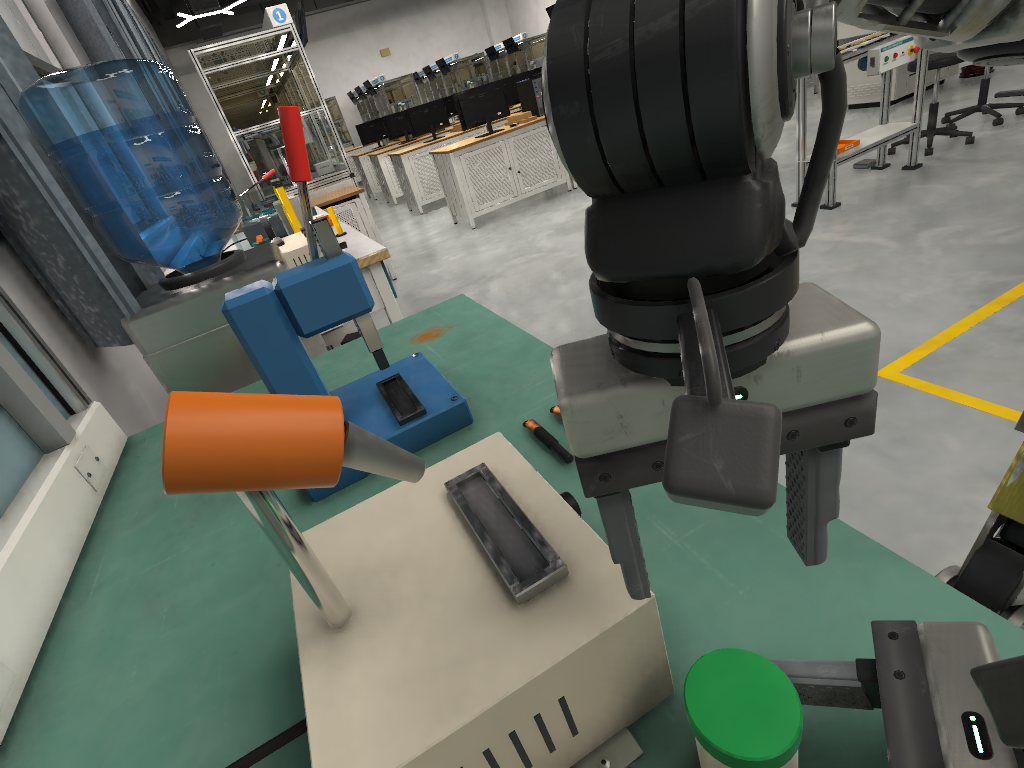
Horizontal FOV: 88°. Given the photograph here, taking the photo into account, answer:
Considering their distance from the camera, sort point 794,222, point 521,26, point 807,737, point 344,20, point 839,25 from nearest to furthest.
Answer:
1. point 794,222
2. point 807,737
3. point 839,25
4. point 344,20
5. point 521,26

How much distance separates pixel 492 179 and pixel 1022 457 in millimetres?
5057

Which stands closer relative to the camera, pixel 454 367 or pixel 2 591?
pixel 2 591

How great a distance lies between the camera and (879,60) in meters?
2.82

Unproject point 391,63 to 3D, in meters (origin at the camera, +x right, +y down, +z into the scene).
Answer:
(-3.429, -9.121, 15.015)

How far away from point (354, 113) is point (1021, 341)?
1652.7 cm

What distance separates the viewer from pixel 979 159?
10.498ft

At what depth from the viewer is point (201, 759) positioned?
1.304 feet

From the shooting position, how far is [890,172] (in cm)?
342.4

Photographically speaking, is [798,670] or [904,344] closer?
[798,670]

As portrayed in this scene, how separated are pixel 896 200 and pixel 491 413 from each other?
337.8 cm

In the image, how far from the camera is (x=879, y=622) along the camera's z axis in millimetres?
276

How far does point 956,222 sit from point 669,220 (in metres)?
3.30

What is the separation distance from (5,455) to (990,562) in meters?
1.24

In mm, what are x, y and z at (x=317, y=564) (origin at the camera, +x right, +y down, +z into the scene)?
(-118, 110, 320)

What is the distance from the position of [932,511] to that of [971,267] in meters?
1.49

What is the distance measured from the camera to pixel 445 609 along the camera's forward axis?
33.0 centimetres

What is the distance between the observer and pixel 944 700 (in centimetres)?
23.4

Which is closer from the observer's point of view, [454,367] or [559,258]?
[454,367]

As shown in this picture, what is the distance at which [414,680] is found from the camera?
0.968 ft

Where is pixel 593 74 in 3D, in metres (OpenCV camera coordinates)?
(0.021, -0.081, 0.139)

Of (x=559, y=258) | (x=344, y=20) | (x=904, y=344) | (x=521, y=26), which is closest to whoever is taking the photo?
(x=904, y=344)

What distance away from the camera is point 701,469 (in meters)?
0.12
